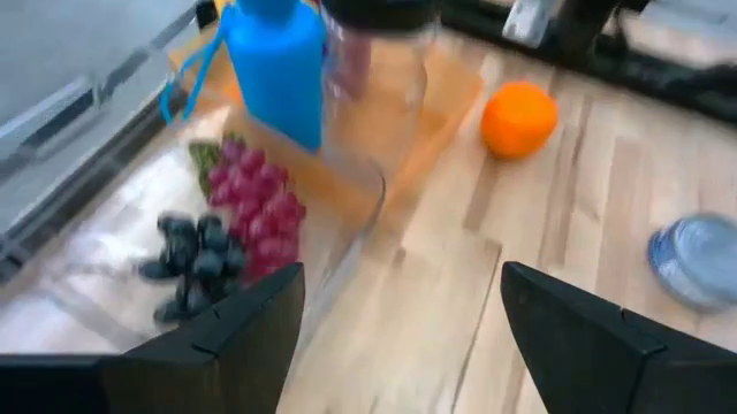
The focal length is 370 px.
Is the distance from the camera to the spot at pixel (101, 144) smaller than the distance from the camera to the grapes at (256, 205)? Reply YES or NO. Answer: NO
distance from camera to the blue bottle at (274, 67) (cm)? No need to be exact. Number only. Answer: 27
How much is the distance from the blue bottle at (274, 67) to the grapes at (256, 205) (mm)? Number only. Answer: 103
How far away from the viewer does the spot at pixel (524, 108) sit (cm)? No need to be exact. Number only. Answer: 36
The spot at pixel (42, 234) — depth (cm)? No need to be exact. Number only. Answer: 31
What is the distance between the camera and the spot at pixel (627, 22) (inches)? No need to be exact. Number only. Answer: 21
